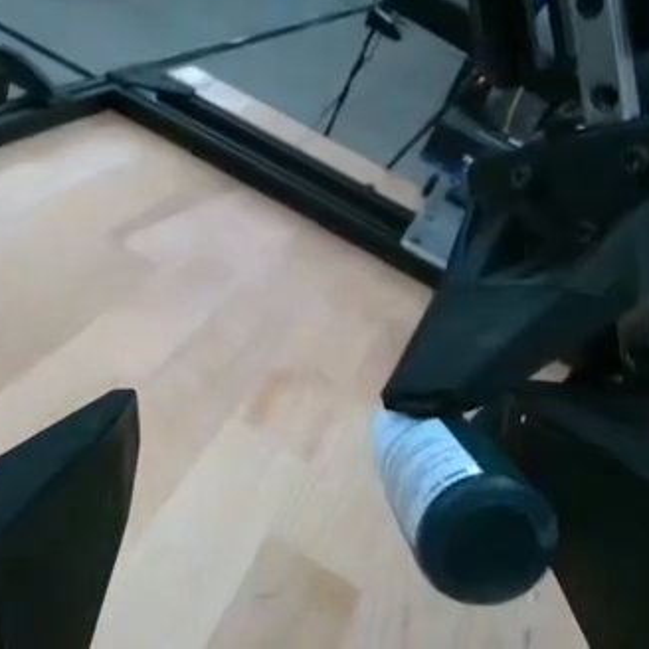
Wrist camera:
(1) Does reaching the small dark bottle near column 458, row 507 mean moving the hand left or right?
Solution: right
